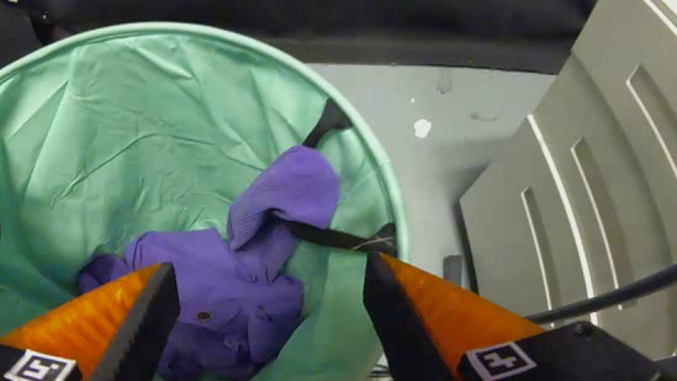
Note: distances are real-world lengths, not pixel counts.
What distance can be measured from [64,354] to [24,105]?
0.33 metres

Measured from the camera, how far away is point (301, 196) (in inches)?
11.68

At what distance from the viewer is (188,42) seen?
29.8cm

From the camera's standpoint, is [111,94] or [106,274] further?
[106,274]

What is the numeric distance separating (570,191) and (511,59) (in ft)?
2.38

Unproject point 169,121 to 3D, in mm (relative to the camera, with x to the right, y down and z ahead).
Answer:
(-176, -78, 379)

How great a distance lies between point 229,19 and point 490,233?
729mm

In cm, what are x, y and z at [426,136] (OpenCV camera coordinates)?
(19.6, -12.8, 85.8)

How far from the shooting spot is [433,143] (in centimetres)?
85.1

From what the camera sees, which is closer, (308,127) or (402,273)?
(402,273)

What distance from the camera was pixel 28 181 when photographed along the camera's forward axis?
321mm

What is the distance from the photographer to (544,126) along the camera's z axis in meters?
0.44

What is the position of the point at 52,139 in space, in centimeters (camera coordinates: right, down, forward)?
(-28.3, -4.4, 31.7)

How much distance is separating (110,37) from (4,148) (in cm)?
16.8

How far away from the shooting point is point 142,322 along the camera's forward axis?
0.10 metres

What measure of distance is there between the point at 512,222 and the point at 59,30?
3.595 feet

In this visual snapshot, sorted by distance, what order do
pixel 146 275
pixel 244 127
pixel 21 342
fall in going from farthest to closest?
pixel 244 127 → pixel 146 275 → pixel 21 342

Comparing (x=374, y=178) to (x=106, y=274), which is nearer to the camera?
(x=374, y=178)

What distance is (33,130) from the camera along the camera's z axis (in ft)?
0.97

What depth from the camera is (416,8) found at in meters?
0.79

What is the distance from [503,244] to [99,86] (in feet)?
1.89

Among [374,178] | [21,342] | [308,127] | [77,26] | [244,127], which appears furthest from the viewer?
[77,26]

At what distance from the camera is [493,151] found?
866mm
